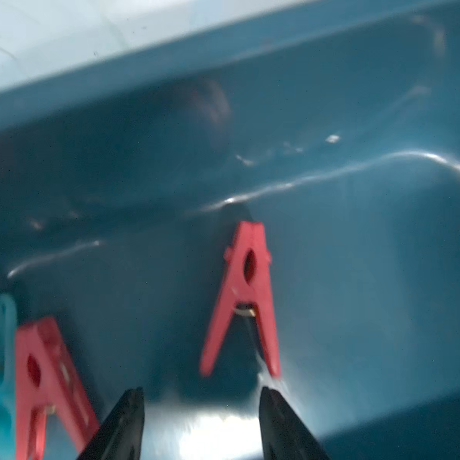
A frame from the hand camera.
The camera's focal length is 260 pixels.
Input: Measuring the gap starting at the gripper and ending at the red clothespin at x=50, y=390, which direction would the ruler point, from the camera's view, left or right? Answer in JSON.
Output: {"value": "left"}
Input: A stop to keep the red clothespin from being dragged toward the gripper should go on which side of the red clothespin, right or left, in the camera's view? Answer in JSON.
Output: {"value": "right"}
